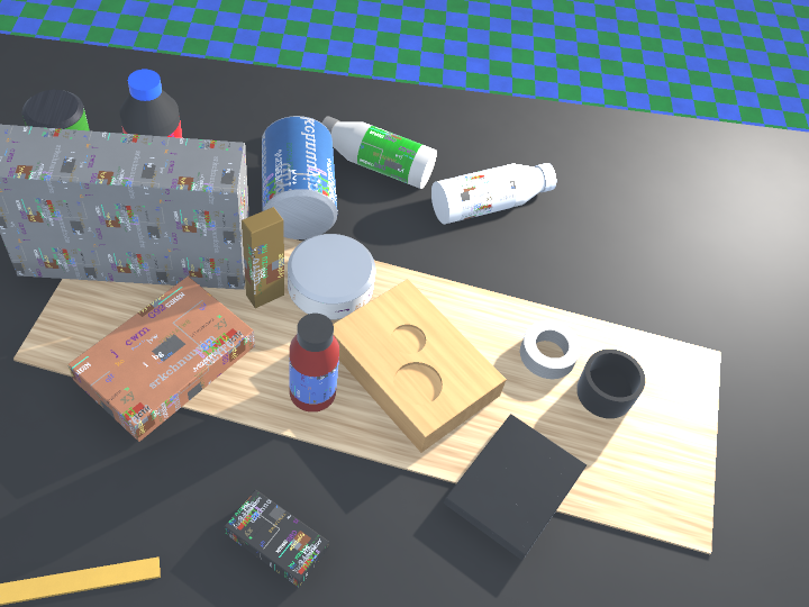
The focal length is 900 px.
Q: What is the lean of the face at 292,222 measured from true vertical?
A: 0°
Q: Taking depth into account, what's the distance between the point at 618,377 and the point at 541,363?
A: 78mm
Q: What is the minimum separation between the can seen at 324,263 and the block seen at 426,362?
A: 10mm
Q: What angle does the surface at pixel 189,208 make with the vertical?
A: 0°
